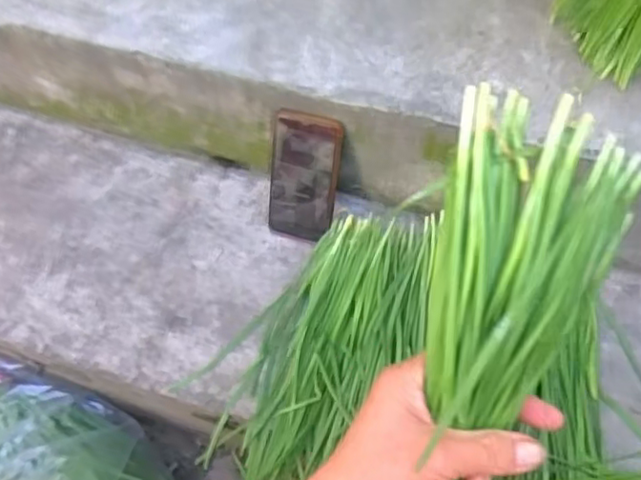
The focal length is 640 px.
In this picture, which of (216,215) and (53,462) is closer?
(53,462)

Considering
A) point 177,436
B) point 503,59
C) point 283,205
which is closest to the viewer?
point 503,59

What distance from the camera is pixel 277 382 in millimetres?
691

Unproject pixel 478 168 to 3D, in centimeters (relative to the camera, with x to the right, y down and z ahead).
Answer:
(8.2, -3.7, 33.1)

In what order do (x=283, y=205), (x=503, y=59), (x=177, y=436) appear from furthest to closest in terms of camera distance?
(x=177, y=436) → (x=283, y=205) → (x=503, y=59)

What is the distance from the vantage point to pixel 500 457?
328mm

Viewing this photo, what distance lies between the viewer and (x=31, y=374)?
0.816m

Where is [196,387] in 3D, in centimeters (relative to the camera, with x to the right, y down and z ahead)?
(-13.5, 16.0, 69.2)

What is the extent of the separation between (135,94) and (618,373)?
62.5 centimetres

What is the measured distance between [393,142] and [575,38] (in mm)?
209

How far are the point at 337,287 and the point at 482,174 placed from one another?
0.383 meters

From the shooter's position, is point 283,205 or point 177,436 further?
point 177,436

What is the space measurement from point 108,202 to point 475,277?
60.3 cm

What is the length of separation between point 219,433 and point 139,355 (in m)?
0.124

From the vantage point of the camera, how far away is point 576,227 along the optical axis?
1.091 feet

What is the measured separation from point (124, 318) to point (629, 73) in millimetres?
594

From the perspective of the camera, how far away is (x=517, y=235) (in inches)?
13.06

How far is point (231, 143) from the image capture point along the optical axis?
0.784 meters

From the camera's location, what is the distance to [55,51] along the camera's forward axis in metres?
0.742

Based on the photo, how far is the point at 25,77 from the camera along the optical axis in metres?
0.801

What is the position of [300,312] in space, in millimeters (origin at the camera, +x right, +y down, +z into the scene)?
(-22, 81, 704)

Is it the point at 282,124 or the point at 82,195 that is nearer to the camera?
the point at 282,124

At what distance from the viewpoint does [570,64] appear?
24.84 inches
